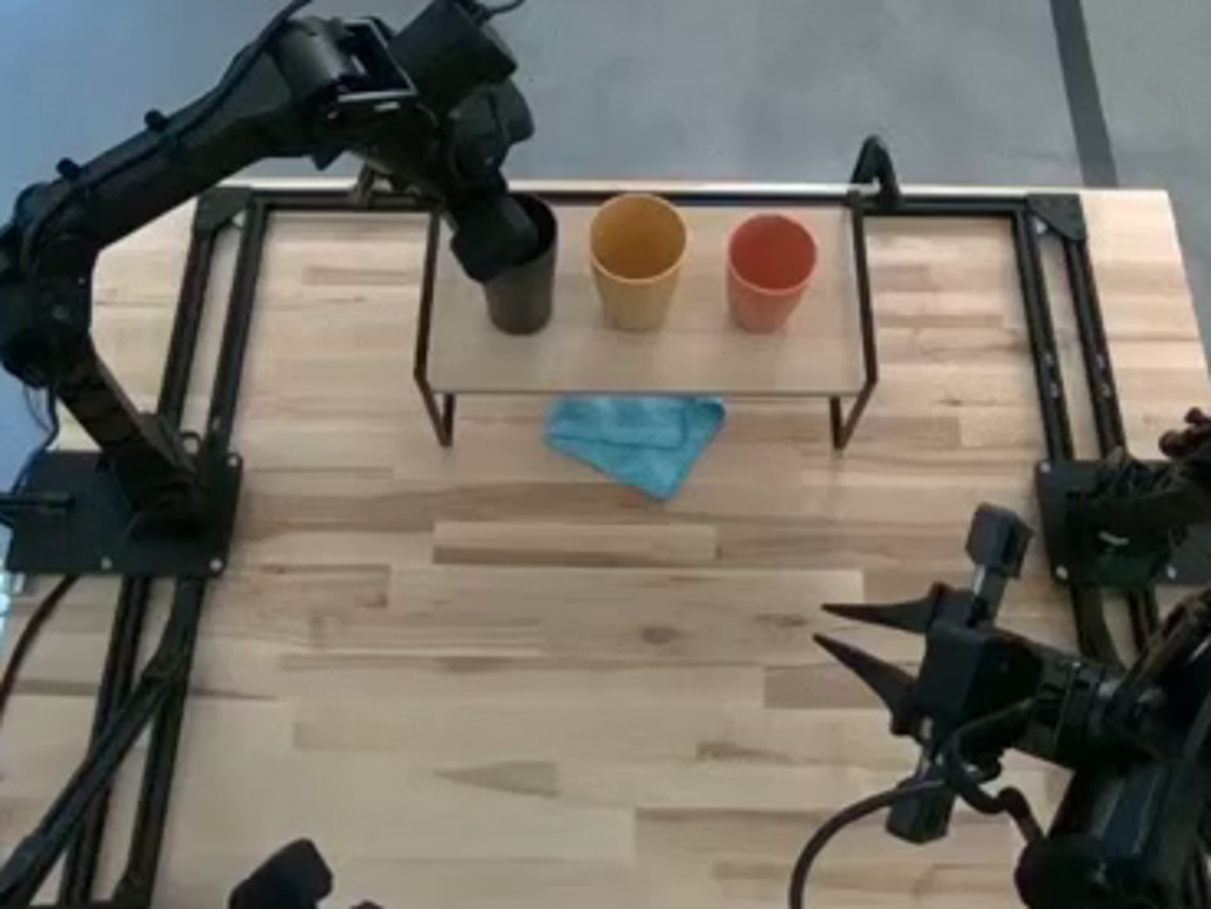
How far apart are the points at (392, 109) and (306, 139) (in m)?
0.059
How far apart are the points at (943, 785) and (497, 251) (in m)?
0.474
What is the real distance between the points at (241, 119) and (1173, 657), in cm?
59.3
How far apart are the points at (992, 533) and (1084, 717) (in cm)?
9.8
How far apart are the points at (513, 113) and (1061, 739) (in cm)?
55.2
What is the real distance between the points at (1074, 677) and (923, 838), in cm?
11.2
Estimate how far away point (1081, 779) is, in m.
0.477
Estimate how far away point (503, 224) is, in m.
0.790
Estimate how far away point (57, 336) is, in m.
0.684
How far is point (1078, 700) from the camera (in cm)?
51.1
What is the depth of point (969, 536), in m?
0.556
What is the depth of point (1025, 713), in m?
0.516
